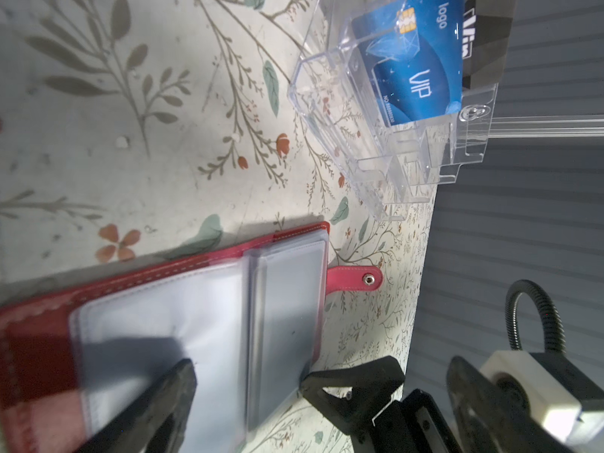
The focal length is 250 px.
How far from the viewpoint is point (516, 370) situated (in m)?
0.114

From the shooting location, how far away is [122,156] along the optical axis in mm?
83

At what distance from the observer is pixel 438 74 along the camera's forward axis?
0.152m

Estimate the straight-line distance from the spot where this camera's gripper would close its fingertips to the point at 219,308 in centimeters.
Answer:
5.0

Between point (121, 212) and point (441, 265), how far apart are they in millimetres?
769

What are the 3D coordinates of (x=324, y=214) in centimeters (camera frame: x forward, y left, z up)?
(19.3, -1.7, 0.8)

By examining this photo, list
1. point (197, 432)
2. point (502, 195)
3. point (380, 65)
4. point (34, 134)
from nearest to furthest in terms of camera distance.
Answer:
1. point (34, 134)
2. point (197, 432)
3. point (380, 65)
4. point (502, 195)

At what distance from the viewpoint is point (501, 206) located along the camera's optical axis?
643 millimetres

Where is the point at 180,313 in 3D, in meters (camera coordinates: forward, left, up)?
(0.101, 0.046, -0.031)

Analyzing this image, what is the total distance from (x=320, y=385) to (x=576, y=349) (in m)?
0.719

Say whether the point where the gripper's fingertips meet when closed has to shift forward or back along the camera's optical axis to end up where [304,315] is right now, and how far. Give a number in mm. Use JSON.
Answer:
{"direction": "forward", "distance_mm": 63}

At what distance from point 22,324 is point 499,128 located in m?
0.900

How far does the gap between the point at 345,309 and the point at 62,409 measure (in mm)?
210

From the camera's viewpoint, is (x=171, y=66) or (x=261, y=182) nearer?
(x=171, y=66)

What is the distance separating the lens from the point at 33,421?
7.3cm

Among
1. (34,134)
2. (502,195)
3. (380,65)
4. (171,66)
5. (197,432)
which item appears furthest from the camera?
(502,195)

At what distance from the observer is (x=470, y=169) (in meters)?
0.698

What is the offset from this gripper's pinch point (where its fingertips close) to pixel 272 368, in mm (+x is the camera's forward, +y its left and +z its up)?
(45, 23, -22)

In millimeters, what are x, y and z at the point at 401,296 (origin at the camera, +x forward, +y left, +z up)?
(479, -194, -128)

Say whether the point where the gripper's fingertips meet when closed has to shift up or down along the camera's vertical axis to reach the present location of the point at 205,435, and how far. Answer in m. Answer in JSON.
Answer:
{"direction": "down", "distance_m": 0.036}

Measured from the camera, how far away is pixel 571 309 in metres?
0.538

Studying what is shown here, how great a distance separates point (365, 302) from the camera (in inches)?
12.01

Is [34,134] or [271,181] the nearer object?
[34,134]

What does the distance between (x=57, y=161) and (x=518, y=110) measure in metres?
0.857

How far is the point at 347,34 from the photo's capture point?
136 millimetres

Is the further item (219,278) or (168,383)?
(219,278)
